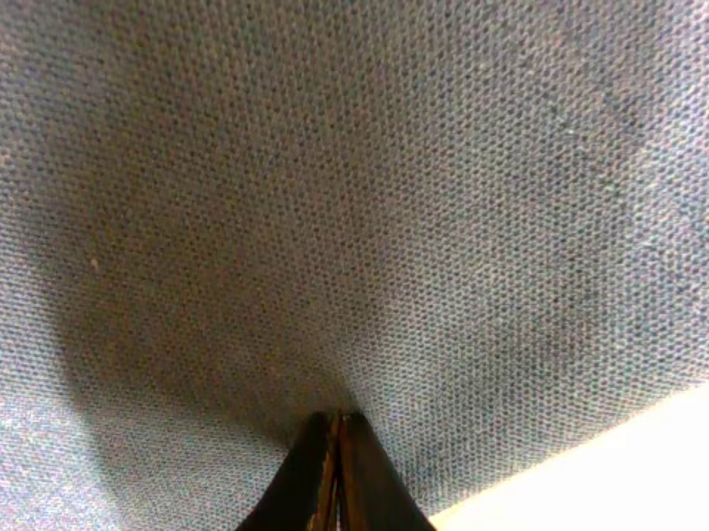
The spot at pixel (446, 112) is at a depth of 69 millimetres.
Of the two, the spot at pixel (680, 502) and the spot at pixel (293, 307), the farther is the spot at pixel (680, 502).
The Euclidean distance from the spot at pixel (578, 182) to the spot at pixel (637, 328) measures 29 millimetres.
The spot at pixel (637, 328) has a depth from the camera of 84 millimetres.
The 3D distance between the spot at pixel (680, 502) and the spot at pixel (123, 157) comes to 138 millimetres.
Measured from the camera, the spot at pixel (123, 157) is 66 millimetres away.
